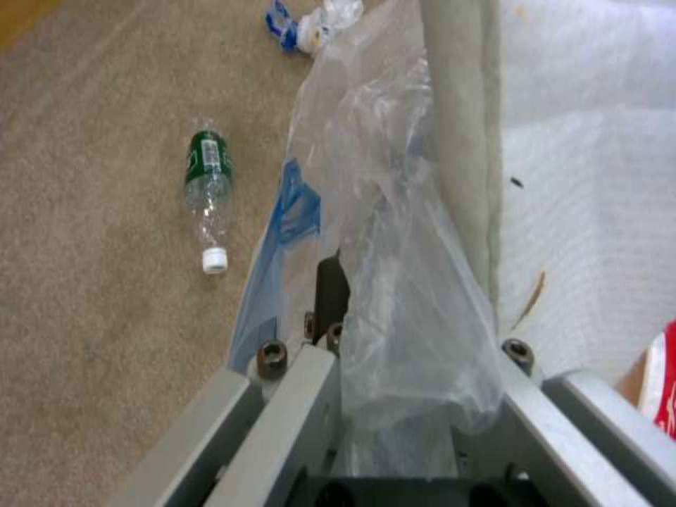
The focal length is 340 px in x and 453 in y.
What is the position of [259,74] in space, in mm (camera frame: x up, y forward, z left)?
(222, 578, 132)

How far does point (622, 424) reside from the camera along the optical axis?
0.072m

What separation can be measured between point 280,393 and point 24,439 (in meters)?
0.430

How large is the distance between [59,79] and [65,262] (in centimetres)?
24.9

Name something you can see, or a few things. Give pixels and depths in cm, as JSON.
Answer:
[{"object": "small plastic bottle", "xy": [208, 189], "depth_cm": 43.5}]

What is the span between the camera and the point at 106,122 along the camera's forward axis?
507 mm

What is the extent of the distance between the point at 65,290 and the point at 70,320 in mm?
32

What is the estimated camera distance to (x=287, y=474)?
0.067 m

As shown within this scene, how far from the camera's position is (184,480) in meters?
0.064

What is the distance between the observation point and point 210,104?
543 mm

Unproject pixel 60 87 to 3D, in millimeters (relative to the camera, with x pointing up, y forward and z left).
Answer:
(186, 520, 423)

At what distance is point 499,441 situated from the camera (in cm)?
8.1

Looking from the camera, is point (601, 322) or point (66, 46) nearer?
point (601, 322)

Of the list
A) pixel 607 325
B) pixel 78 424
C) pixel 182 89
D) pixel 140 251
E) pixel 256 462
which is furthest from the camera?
pixel 182 89

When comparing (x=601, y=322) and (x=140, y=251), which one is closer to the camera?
(x=601, y=322)

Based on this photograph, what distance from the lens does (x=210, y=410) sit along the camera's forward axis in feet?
0.253

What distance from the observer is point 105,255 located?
1.422 ft
